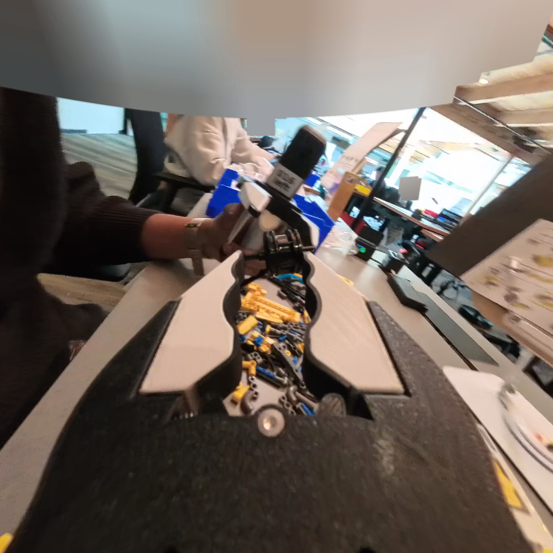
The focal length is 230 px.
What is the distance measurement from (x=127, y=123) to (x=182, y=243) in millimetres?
5587

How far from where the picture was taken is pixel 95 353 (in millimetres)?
213

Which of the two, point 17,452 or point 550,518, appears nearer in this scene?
point 17,452

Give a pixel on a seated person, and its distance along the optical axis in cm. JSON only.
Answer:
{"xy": [209, 149], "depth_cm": 91.2}

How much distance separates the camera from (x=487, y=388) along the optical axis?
384 mm

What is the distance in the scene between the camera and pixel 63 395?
0.179 m

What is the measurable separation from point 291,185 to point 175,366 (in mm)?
276

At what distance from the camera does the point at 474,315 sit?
2.776 meters

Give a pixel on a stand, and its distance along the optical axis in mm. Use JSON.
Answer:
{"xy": [514, 284], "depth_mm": 306}

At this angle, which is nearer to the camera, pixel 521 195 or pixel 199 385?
pixel 199 385

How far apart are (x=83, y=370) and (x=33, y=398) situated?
6.8cm

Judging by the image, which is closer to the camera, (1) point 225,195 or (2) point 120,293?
(1) point 225,195

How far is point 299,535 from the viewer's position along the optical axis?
0.038 meters

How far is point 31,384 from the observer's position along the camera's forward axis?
0.722ft

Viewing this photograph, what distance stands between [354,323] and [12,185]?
324mm

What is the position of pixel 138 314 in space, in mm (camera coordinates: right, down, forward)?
(-157, 44, 266)

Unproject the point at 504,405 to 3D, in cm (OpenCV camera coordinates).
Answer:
(35.6, 20.1, 36.2)

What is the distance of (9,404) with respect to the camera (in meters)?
0.198

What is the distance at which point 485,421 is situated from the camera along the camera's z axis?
31.8 cm
